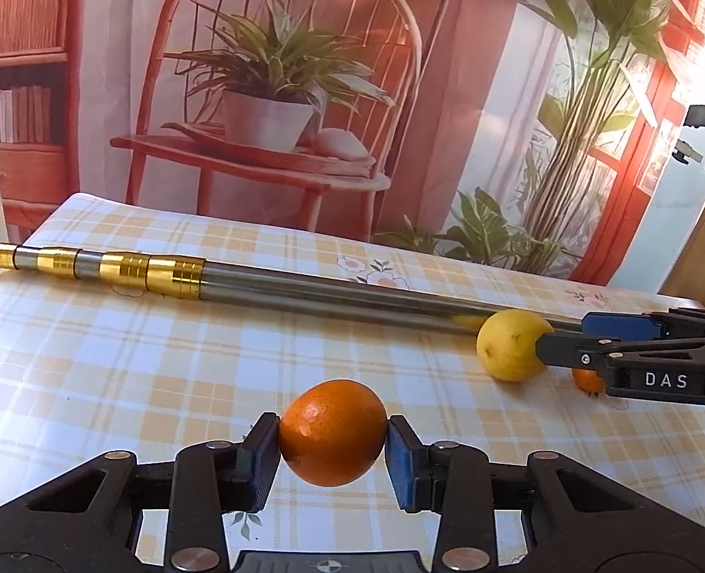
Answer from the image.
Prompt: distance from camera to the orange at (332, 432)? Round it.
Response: 5in

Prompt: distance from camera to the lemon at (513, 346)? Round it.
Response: 12in

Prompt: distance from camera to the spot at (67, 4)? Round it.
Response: 20in

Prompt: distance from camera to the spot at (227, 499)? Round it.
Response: 4in

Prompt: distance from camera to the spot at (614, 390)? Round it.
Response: 7in

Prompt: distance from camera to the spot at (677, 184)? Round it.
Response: 37in

